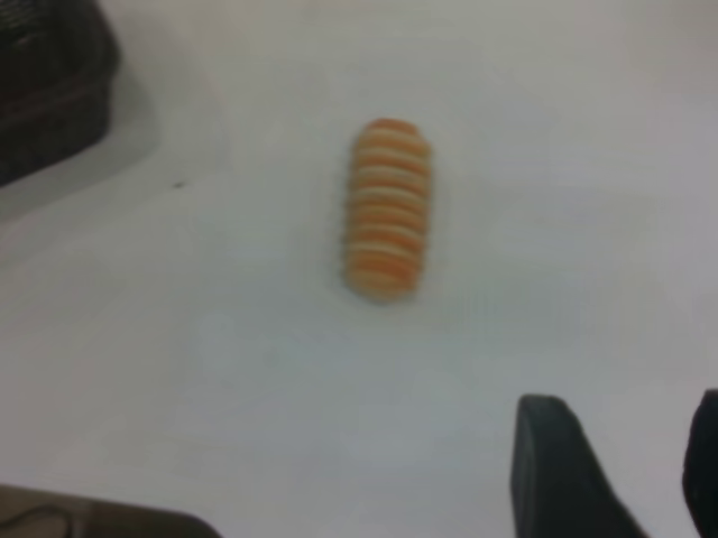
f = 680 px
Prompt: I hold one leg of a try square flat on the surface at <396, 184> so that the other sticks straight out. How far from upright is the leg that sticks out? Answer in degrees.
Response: 9

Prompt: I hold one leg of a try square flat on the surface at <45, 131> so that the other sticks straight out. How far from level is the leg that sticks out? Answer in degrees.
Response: 14

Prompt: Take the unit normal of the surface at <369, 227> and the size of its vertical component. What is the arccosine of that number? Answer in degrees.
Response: 17

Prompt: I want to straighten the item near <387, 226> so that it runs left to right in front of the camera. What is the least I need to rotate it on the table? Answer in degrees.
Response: 84

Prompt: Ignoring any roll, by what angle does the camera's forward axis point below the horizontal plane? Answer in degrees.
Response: 62

